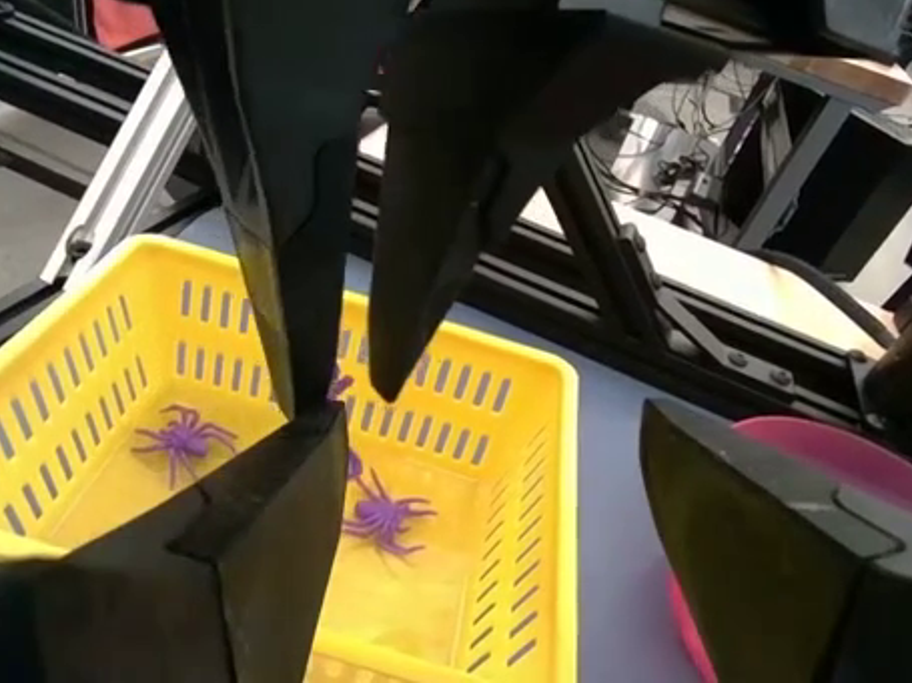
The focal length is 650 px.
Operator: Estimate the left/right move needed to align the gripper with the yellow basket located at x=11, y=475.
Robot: Left by 12.3 centimetres
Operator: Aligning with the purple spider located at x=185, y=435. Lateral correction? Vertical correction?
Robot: Left by 9.5 centimetres and down by 5.6 centimetres
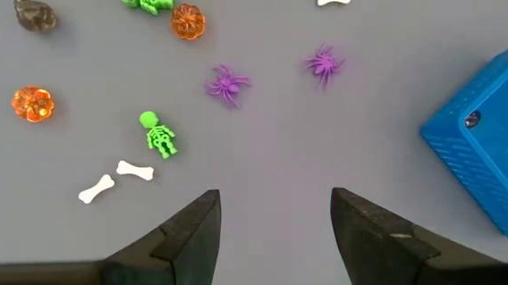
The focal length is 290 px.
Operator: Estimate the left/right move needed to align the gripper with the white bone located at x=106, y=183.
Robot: Left by 11.0 centimetres
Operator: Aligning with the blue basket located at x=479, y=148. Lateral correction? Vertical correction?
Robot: Right by 12.8 centimetres and up by 0.1 centimetres
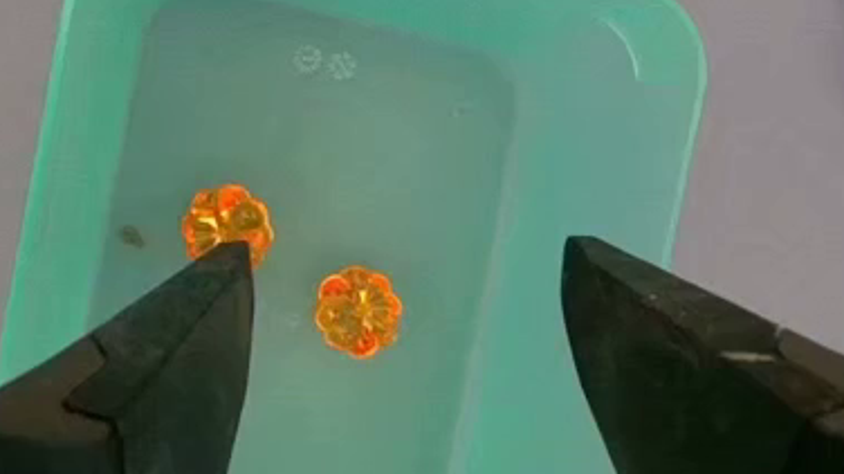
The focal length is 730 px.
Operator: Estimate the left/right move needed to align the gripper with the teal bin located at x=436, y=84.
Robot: Right by 1.7 centimetres
